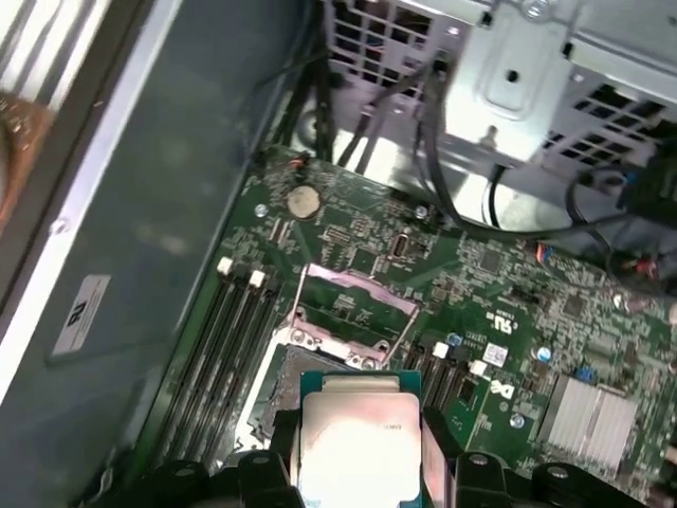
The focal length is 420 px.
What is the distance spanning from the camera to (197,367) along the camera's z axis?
257 mm

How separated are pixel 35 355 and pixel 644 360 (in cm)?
31.5

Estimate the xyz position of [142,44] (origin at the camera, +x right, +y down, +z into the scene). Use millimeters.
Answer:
(-55, -60, 117)

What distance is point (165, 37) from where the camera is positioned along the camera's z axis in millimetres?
118

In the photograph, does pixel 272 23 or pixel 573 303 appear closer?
pixel 272 23

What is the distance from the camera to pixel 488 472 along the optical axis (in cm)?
10.1

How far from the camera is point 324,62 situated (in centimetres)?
27.2

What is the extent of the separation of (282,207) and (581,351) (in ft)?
0.68

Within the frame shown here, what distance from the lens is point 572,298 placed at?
259 mm

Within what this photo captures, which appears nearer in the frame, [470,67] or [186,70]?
[186,70]

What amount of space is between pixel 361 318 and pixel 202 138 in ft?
0.46

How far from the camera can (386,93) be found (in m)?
0.28

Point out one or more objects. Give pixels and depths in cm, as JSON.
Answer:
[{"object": "round coin battery", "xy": [303, 202], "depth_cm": 26.0}, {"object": "ribbed heatsink", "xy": [587, 414], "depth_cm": 24.4}, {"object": "cpu cover", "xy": [360, 287], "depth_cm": 26.1}, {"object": "perforated steel drive cage", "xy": [529, 62], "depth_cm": 18.8}]

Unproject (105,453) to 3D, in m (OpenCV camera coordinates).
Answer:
(-0.127, 0.107, 0.228)

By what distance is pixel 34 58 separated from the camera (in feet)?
0.97

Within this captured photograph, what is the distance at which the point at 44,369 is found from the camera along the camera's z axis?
143 millimetres

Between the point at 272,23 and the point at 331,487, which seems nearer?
the point at 331,487

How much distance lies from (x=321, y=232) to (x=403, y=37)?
11.9 cm
